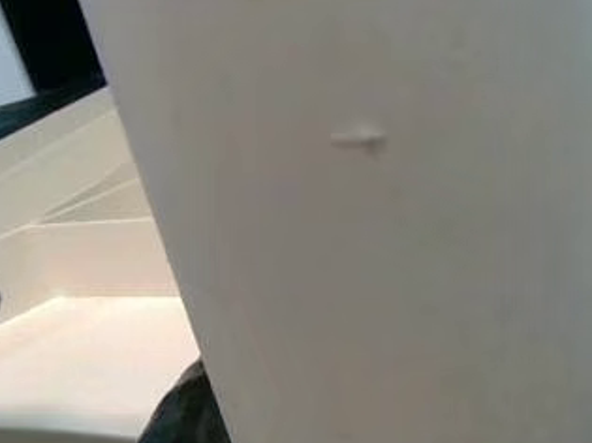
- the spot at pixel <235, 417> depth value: 0.061 m.
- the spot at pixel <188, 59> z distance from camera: 0.054 m.
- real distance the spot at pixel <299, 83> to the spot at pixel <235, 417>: 0.027 m.
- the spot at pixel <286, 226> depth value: 0.054 m.
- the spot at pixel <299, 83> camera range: 0.052 m.
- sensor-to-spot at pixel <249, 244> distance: 0.055 m.
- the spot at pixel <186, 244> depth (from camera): 0.058 m.
